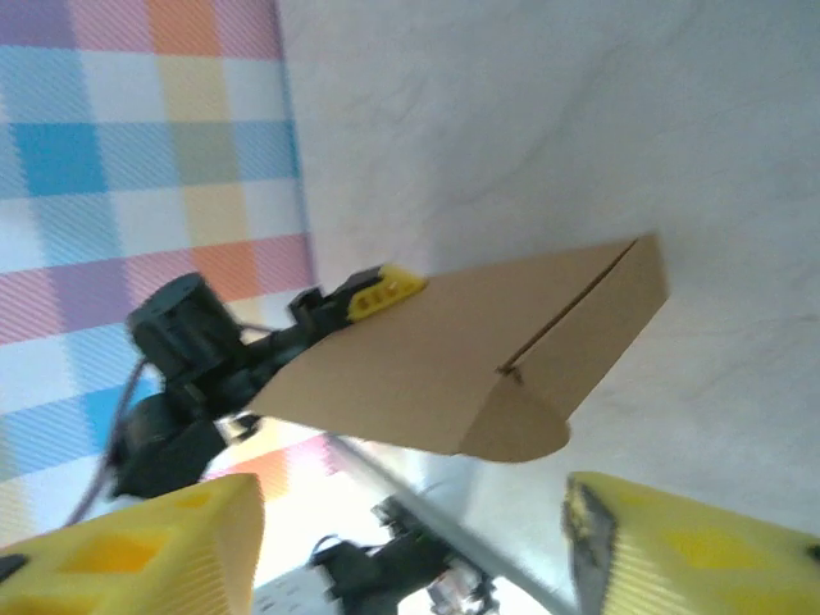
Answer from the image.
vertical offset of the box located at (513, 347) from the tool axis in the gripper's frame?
Down by 0.040 m.
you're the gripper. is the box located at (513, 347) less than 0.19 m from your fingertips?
Yes.
